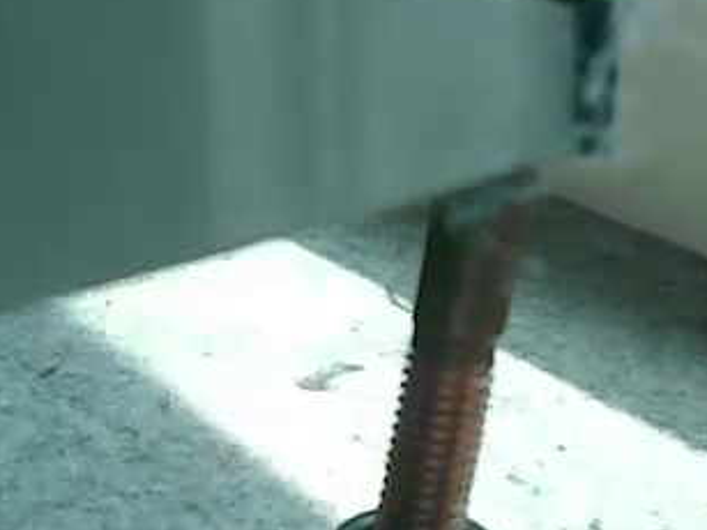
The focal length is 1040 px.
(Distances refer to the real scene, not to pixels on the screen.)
Query: Give me the direct distance from pixel column 648, row 153 to pixel column 429, row 58.
Result: 45.4 centimeters.
Query: Tell me the distance from the viewpoint to pixel column 648, row 153.
Result: 51.8 centimeters.
Query: What is the distance between the camera and pixel column 572, row 369?
Result: 40.5 centimeters.
Query: Estimate the extra distance from the camera to pixel column 491, row 321 compared with pixel column 429, row 58.
Result: 2.9 centimeters.
Query: From where the camera is, is pixel column 632, row 180 the more distant one compared to pixel column 378, row 314? True or false?
Result: True.
Query: Are the camera and pixel column 120, row 300 separated by more than 20 centimeters? True or false?
Result: True.
